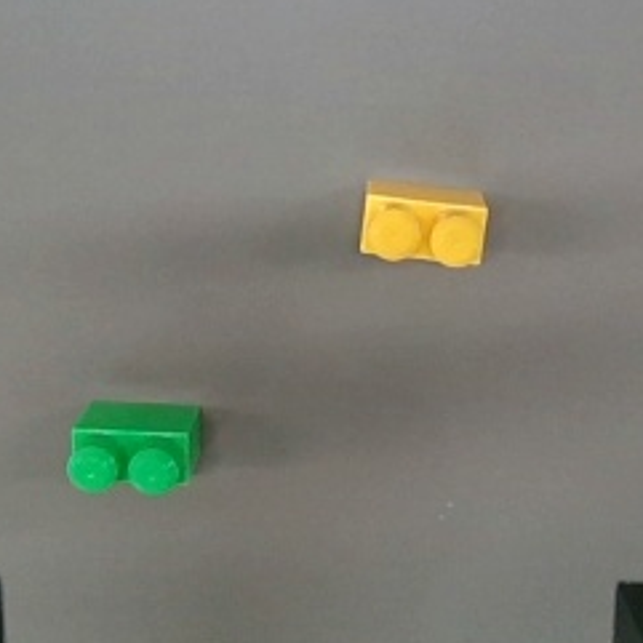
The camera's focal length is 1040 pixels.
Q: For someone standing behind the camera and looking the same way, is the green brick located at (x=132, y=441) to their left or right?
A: left
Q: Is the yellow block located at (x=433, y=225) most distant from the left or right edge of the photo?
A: left
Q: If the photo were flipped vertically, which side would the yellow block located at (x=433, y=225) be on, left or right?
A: right
